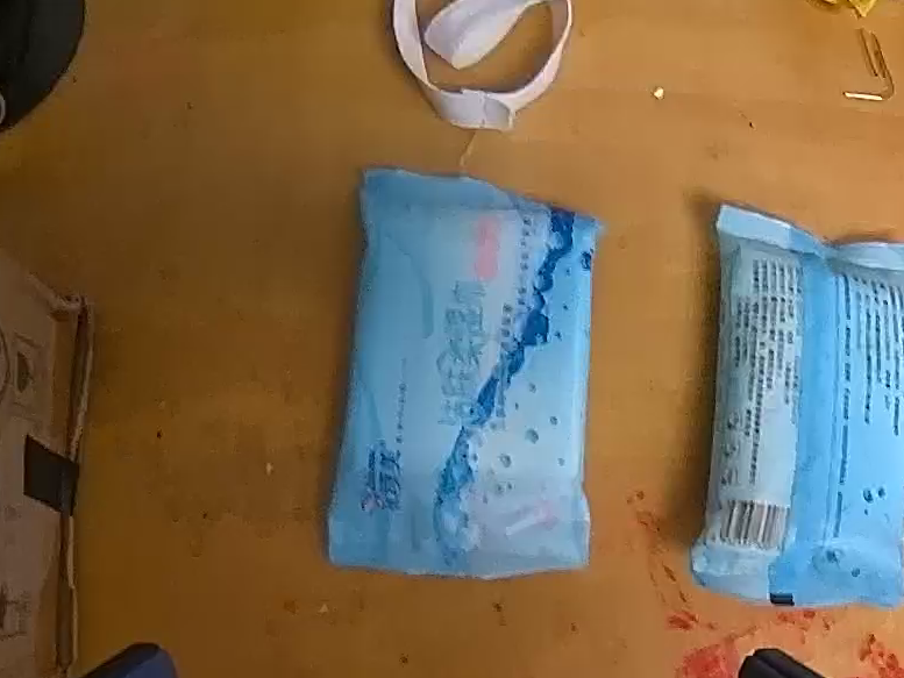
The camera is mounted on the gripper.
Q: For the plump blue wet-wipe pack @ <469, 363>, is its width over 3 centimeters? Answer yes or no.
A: Yes
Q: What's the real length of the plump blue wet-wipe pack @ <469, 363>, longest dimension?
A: 12.2 centimeters
